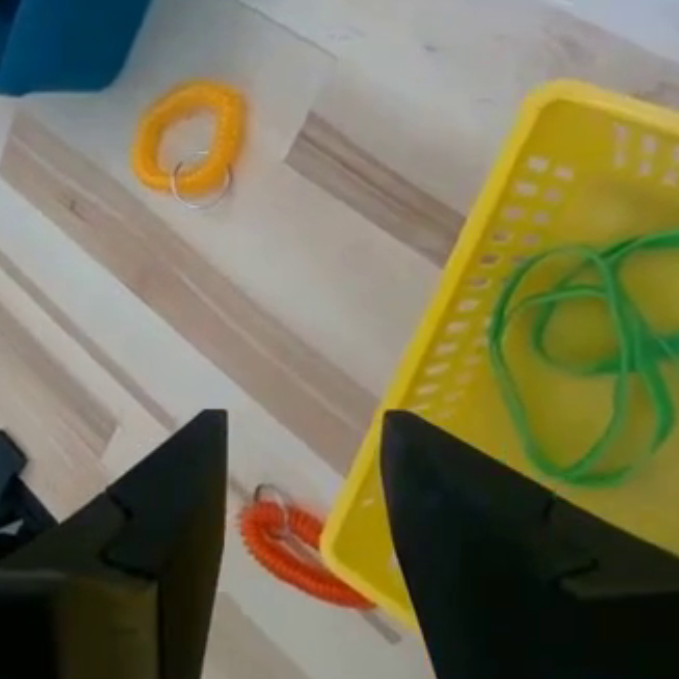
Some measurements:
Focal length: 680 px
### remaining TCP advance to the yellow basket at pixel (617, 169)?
0.100 m

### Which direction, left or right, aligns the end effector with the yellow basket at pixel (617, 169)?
right

